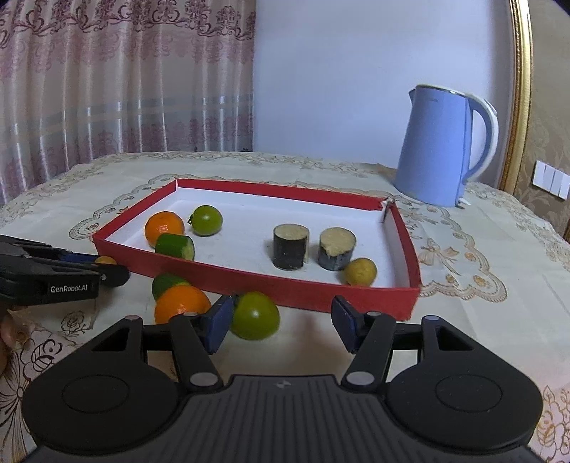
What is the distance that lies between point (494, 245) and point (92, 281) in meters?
0.495

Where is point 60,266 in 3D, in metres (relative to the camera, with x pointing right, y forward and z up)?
(-0.151, 0.133, -0.020)

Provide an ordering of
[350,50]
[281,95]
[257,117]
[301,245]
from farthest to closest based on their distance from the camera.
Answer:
1. [257,117]
2. [281,95]
3. [350,50]
4. [301,245]

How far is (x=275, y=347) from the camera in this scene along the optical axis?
6.86 inches

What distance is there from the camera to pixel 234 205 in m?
0.375

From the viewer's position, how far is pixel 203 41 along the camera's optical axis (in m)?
0.984

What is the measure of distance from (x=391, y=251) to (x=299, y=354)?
0.172m

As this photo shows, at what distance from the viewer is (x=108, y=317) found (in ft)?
0.589

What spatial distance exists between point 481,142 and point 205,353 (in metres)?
1.112

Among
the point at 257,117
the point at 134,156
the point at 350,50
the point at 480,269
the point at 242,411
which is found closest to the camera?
the point at 242,411

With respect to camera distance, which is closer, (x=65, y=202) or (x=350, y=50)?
(x=65, y=202)

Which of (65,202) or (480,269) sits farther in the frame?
(65,202)

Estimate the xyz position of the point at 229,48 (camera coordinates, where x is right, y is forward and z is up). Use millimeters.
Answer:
(-269, 1079, 951)

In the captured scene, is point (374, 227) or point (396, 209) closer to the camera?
point (396, 209)

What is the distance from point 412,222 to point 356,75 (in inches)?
36.37

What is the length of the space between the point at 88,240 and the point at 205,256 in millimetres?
174

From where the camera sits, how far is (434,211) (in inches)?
16.62

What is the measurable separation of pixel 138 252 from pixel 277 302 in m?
0.130

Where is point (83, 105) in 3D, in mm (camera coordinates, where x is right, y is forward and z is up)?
(-753, 702, 496)

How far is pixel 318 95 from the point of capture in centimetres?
111.2

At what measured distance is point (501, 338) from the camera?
16.8 centimetres

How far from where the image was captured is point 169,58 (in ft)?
2.781

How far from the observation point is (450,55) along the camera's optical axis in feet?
2.291
